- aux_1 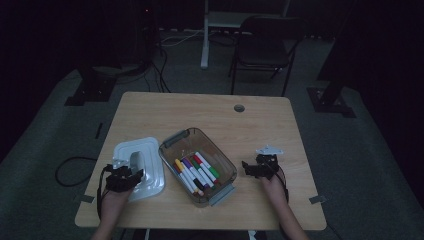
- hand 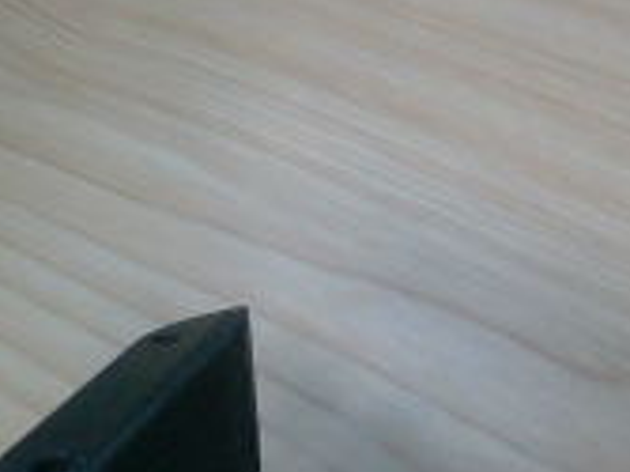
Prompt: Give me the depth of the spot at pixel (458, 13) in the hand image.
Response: 0.167m

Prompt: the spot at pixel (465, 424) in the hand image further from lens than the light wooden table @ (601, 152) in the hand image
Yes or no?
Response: no

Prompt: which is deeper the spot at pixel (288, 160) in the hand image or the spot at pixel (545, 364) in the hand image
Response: the spot at pixel (288, 160) in the hand image

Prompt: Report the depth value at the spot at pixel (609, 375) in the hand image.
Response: 0.113m

